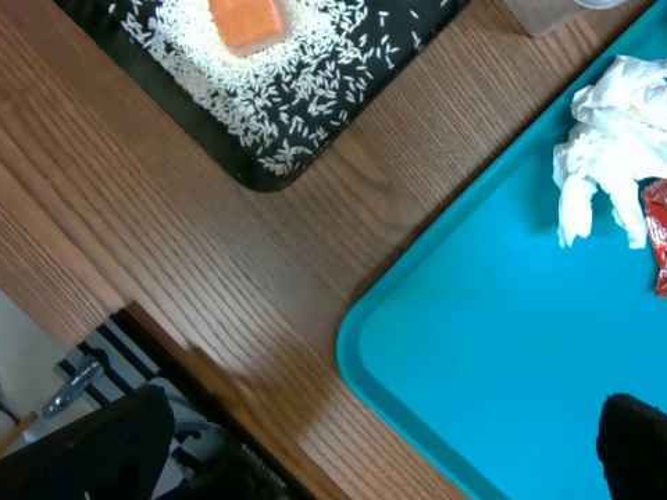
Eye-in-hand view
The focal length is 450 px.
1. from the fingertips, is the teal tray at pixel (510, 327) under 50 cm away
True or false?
True.
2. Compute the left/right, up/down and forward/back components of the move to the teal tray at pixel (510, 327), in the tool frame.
Right: 88 mm, down: 117 mm and forward: 192 mm.
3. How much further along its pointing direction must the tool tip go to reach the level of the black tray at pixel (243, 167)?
Approximately 224 mm.
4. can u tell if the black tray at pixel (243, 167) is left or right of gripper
Left.
